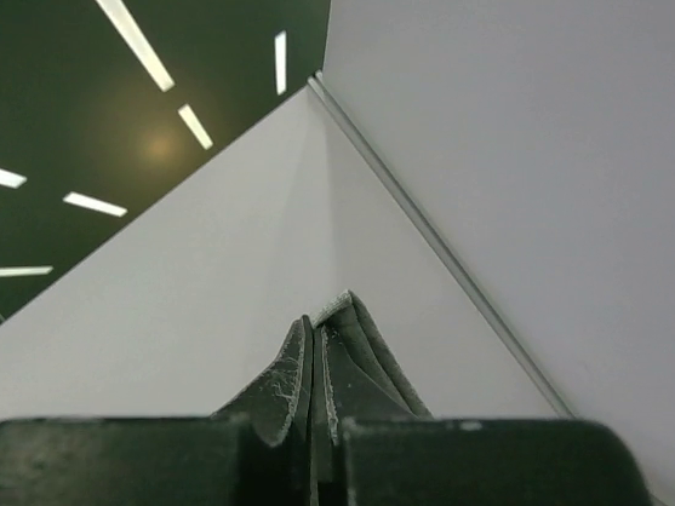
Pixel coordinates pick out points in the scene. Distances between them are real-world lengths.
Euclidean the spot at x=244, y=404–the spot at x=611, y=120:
0.41 m
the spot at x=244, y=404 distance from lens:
0.08 m
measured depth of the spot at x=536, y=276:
0.69 m
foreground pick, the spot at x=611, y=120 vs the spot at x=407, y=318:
the spot at x=611, y=120
